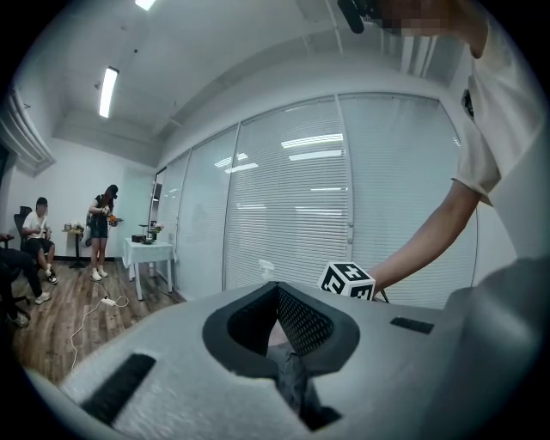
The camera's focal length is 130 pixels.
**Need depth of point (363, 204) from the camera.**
It's roughly 74.5 cm from the lens.

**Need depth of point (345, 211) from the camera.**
It's roughly 78.9 cm from the lens.

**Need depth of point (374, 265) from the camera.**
It's roughly 67.5 cm from the lens.

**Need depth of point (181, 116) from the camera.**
It's roughly 210.6 cm from the lens.

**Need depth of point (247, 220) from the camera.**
It's roughly 110.8 cm from the lens.

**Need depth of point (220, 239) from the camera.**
It's roughly 123.6 cm from the lens.

